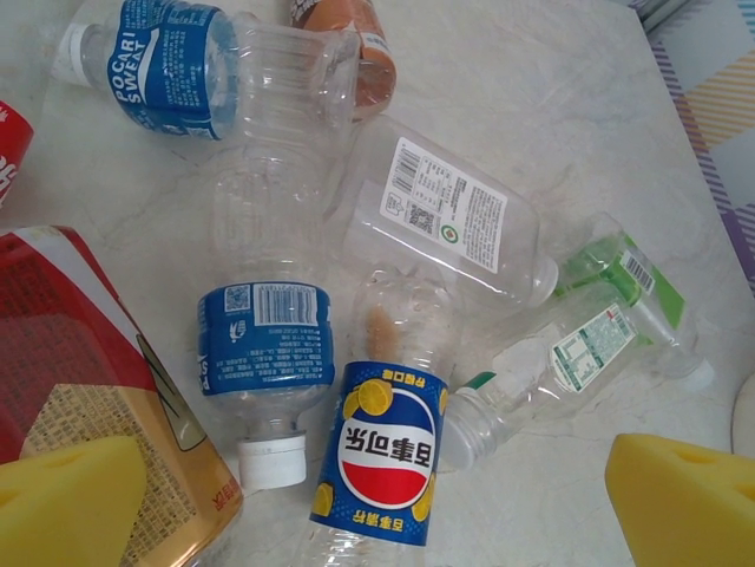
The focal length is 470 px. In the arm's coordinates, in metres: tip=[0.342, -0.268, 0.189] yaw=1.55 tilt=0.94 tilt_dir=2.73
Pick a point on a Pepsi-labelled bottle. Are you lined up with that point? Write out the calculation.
Pepsi-labelled bottle: pixel (380, 455)
Spot straight below the gripper: (236, 468)
Error right in the picture ≈ 0.060 m
Error up in the picture ≈ 0.005 m
Picture right, in the arm's axes = (cos(yaw), sin(yaw)) = (cos(1.55), sin(1.55)) = (0.021, 1.000)
Picture up, in the arm's axes = (-sin(yaw), cos(yaw)) = (-1.000, 0.021)
Move = error right × picture right + error up × picture up = 0.060 × (0.021, 1.000) + 0.005 × (-1.000, 0.021) = (-0.004, 0.060) m
New position = tip + move = (0.342, -0.268) + (-0.004, 0.060) = (0.338, -0.208) m
Distance to move = √((-0.004)² + 0.060²) = 0.060 m
Lined up (within 0.02 m)? 0.060 ≥ 0.02, so no
